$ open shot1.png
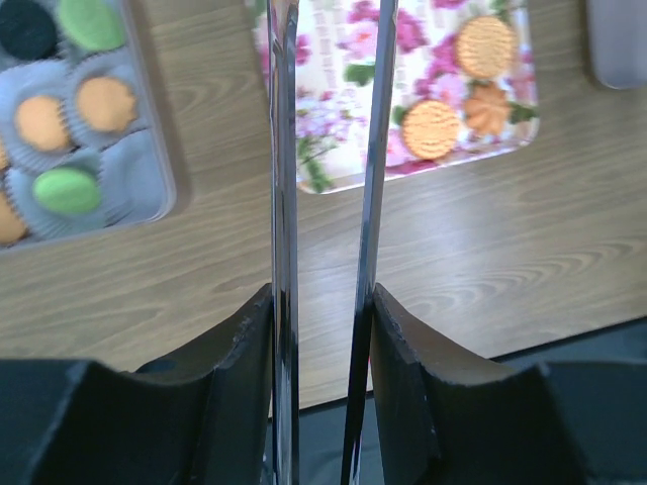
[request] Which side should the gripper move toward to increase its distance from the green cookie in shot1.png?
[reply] Right.
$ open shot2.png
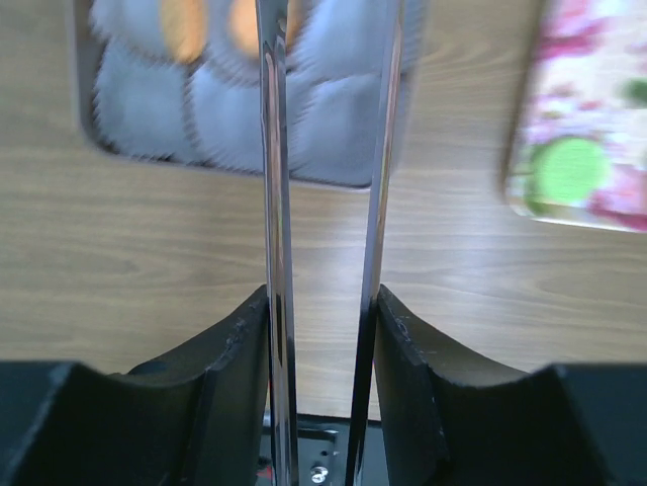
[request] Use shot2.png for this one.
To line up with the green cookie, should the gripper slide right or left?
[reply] Right.
